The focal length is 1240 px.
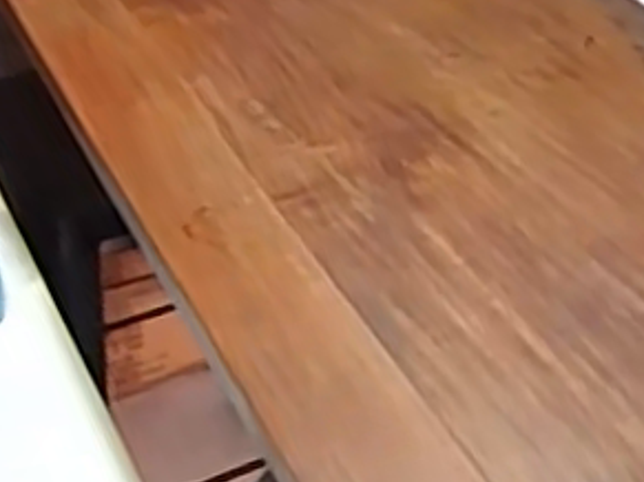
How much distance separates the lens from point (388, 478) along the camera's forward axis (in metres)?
0.585

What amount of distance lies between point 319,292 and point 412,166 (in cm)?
12.8

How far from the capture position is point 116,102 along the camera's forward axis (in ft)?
2.739

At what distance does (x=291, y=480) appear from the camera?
1.990ft

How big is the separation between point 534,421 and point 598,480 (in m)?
0.048

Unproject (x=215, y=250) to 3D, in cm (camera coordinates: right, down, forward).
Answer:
(-5.8, 0.6, 71.1)

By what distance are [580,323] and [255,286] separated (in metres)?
0.180

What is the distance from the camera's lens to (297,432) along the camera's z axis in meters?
0.626

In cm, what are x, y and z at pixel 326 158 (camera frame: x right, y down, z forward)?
(0.4, -5.2, 78.9)

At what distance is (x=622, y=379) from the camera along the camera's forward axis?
611mm

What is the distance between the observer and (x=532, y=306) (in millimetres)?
652

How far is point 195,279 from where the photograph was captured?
702 millimetres

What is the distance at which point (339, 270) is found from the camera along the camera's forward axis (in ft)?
2.289

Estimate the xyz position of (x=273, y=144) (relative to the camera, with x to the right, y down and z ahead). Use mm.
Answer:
(-29, -62, 805)

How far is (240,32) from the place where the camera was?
36.10 inches
